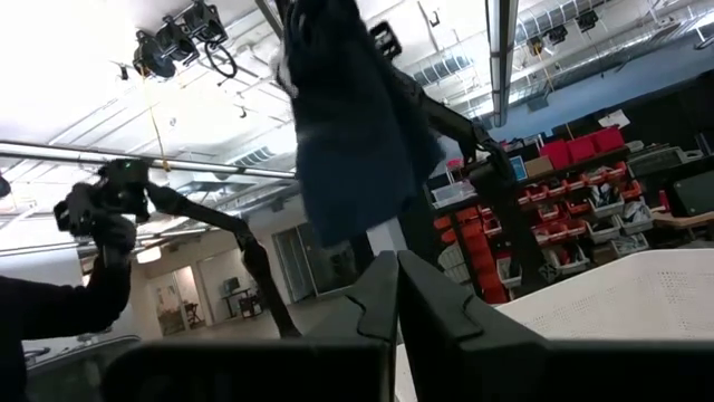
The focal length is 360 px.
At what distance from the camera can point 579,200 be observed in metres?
2.20

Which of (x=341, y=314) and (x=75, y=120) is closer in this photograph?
(x=341, y=314)

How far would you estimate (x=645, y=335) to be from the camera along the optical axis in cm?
41.8

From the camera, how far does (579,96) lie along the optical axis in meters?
5.15

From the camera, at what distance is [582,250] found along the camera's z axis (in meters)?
2.23

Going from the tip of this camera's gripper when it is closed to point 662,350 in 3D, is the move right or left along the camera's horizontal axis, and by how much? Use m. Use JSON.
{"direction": "right", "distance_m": 0.019}

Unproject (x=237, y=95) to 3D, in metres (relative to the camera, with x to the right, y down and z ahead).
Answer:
(-1.323, -1.183, 3.938)

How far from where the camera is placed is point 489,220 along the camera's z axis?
2556mm

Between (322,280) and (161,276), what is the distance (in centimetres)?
243.3

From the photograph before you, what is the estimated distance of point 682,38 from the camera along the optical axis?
4789mm

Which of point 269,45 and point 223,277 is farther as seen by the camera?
point 223,277

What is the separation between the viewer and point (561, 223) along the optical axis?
2246 mm

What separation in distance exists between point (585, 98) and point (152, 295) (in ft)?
22.70

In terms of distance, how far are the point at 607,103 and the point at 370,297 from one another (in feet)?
20.32

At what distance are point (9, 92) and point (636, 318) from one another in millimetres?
4029

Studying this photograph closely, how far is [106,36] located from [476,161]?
3.08 meters

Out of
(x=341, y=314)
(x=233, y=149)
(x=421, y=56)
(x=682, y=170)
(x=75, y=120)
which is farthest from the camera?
(x=233, y=149)

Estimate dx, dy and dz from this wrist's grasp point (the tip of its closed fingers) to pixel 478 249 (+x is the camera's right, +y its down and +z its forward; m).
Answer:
(0.934, 0.341, 2.738)

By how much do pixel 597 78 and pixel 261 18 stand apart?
15.419 feet

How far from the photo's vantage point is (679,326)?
0.41 meters

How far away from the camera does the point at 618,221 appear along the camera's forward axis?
2.09m

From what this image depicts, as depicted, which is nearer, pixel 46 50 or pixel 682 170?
pixel 682 170

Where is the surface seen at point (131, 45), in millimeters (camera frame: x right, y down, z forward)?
(-1783, -1244, 2812)

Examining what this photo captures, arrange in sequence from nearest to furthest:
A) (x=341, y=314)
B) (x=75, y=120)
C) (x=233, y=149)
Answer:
(x=341, y=314) < (x=75, y=120) < (x=233, y=149)

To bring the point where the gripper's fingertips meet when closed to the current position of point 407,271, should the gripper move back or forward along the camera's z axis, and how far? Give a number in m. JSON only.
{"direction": "back", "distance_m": 0.020}

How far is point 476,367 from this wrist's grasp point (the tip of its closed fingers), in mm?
59

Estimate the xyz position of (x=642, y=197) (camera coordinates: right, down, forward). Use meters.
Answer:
(1.708, -0.041, 2.155)
